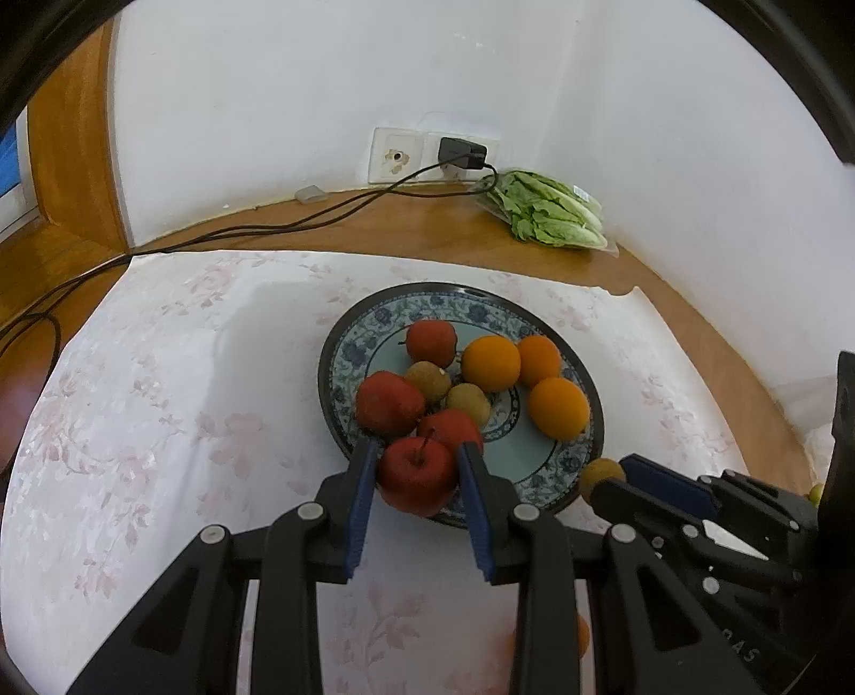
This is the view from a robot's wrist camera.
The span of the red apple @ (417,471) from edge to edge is 0.029 metres.
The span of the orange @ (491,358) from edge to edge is 0.035 metres.
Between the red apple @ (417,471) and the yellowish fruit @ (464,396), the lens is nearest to the red apple.
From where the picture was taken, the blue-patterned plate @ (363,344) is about 0.199 metres away.
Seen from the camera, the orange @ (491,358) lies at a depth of 0.182 metres.
